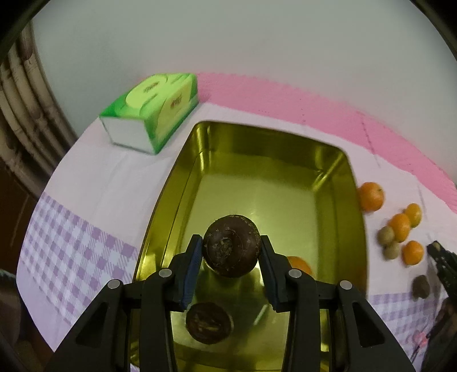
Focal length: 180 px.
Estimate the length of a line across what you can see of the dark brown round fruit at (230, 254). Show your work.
Real size ≈ 4.1 cm
Opposite edges: (229, 278), (233, 214)
Size in pixels = sqrt((233 - 229)^2 + (278 - 214)^2) = 64 px
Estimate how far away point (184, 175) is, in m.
0.167
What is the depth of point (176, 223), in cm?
16.1
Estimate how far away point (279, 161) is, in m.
0.208
